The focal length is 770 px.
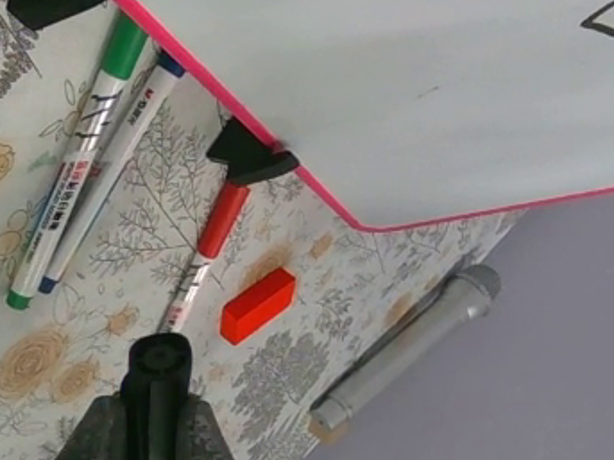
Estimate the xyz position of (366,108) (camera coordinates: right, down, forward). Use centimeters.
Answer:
(2.2, -4.8, 32.0)

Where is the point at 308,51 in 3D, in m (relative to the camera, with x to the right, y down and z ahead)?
(-0.001, -0.061, 0.270)

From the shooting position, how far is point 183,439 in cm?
9.7

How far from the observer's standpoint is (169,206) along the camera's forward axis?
0.349m

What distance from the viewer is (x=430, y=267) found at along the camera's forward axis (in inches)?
28.72

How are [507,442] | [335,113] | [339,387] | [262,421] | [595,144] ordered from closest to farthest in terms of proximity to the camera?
[335,113], [595,144], [262,421], [339,387], [507,442]

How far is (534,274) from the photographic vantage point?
877 mm

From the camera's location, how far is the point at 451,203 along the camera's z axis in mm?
455

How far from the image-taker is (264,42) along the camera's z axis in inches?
10.26

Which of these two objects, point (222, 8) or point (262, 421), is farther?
point (262, 421)

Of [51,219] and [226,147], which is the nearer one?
[51,219]

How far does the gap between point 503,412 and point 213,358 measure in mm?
432

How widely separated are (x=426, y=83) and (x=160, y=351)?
0.202m

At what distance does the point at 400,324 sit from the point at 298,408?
5.45 inches

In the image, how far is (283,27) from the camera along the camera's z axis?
0.835 ft

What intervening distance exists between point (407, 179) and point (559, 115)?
0.271 feet

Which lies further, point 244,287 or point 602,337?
point 602,337

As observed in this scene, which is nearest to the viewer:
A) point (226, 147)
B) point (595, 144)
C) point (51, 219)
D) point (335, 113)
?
point (51, 219)

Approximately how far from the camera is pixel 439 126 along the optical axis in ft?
1.143

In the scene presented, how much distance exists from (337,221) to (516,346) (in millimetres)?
408

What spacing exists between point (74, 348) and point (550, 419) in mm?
586

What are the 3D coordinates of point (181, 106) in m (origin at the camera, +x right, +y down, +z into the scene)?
(-0.052, -0.051, 0.316)

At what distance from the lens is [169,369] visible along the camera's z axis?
4.88 inches
